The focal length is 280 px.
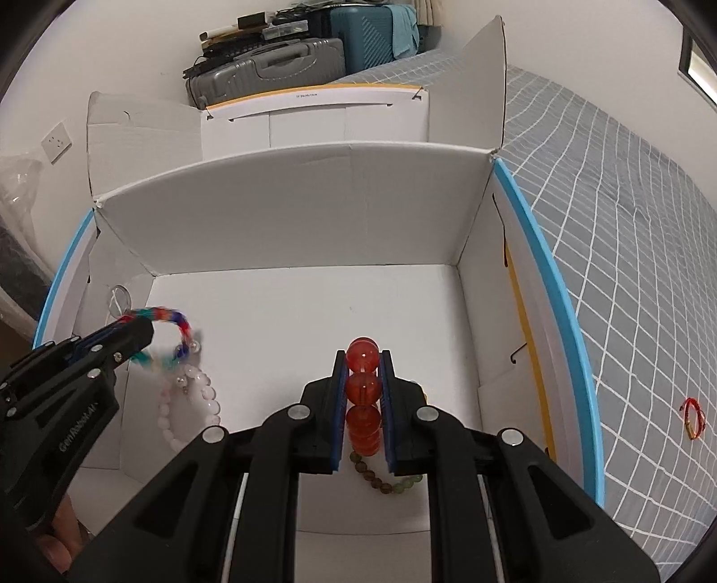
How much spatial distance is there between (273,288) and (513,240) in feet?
0.64

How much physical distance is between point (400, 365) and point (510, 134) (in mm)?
526

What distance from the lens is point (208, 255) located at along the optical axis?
22.8 centimetres

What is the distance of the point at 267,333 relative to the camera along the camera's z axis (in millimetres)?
216

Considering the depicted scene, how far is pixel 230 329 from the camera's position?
218 mm

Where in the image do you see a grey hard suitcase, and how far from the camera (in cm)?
[269,67], 50.1 cm

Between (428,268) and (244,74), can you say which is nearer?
(428,268)

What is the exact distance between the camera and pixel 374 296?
9.17 inches

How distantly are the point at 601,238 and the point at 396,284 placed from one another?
0.33m

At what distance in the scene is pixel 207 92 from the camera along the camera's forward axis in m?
0.46

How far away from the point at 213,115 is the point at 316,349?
1.264 ft

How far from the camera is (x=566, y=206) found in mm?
321

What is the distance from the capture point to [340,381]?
98 mm

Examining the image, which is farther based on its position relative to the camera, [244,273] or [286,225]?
[244,273]

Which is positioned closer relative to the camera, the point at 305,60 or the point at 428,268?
the point at 428,268

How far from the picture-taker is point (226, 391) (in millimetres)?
190

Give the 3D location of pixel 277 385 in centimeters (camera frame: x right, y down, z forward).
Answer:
(-6.8, 7.1, 19.4)

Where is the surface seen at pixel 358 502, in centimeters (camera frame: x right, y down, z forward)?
(-0.6, 14.4, 14.9)
